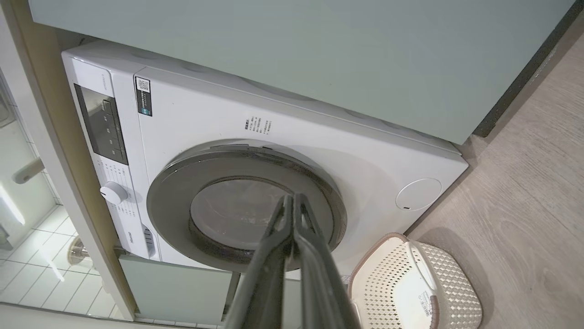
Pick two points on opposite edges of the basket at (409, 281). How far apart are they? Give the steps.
Actual span ≈ 29.5 cm
Edges: (350, 281), (467, 281)
Span in the image = 467 − 350 = 117 px
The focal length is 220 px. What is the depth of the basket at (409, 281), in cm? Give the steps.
Depth = focal length × actual span / span in the image = 220 × 29.5 / 117 = 55.5 cm
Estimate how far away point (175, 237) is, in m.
0.59
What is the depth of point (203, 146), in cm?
43.1
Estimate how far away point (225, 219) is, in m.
0.61
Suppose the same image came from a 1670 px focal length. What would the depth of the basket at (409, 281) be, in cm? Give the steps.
Depth = focal length × actual span / span in the image = 1670 × 29.5 / 117 = 421.1 cm
